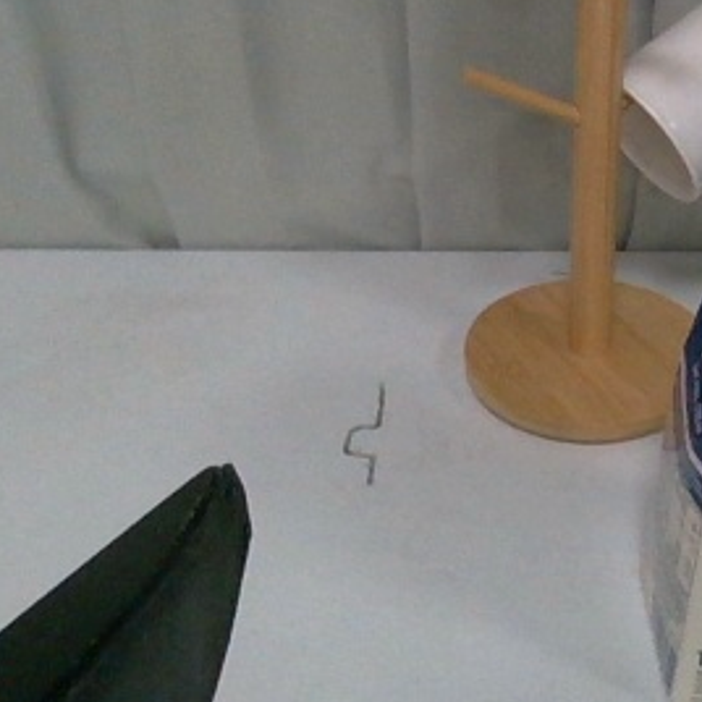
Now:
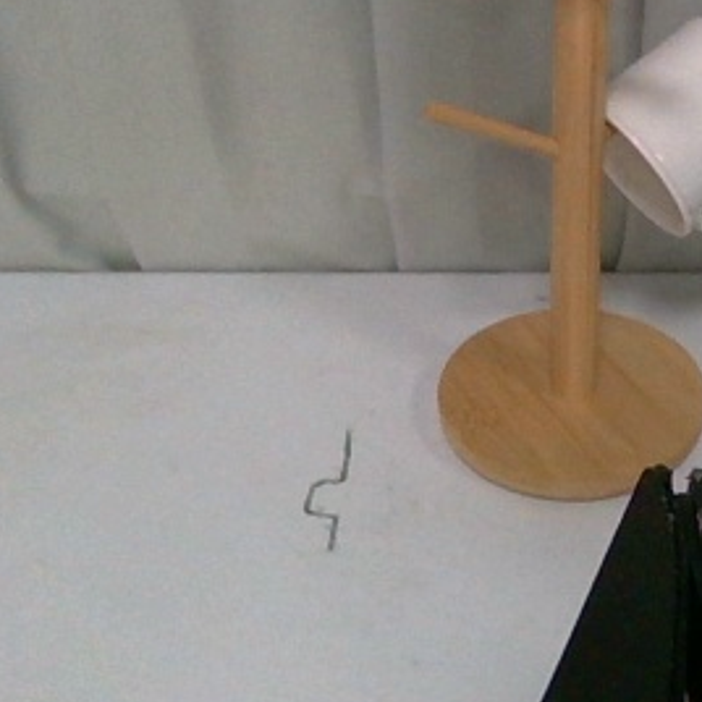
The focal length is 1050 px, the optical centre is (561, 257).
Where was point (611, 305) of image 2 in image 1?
[623, 276]
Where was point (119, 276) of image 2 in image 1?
[160, 253]
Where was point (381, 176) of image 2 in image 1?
[409, 155]
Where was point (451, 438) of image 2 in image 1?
[478, 389]
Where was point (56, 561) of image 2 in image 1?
[116, 494]
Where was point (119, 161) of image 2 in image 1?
[167, 139]
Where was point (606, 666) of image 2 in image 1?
on the gripper
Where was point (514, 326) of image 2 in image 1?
[533, 293]
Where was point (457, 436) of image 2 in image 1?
[483, 386]
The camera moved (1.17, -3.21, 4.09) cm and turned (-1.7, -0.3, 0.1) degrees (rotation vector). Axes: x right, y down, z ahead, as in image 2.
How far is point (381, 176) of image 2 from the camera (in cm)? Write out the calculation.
Match in image 1: (409, 155)
Lens distortion: small
Without the rotation = (409, 155) rotated by (1.7, 0.3, -0.1) degrees = (414, 124)
Parallax in y = 124 − 176 = -52 px
Pixels from centre = 124 − 257 = -133 px
Depth = (focal length × move down − pixels from centre × move ahead) / parallax = (1050 × (-3.21) − (-133) × 4.09) / (-52) = (-3370.5 − (-543.97)) / (-52) = -2826.53 / (-52) = 54.4 cm
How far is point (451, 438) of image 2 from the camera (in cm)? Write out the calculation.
Match in image 1: (478, 389)
Lens distortion: small
Without the rotation = (478, 389) rotated by (1.7, 0.3, -0.1) degrees = (484, 358)
Parallax in y = 358 − 438 = -80 px
Pixels from centre = 358 − 257 = 101 px
Depth = (focal length × move down − pixels from centre × move ahead) / parallax = (1050 × (-3.21) − 101 × 4.09) / (-80) = (-3370.5 − 413.09) / (-80) = -3783.59 / (-80) = 47.3 cm
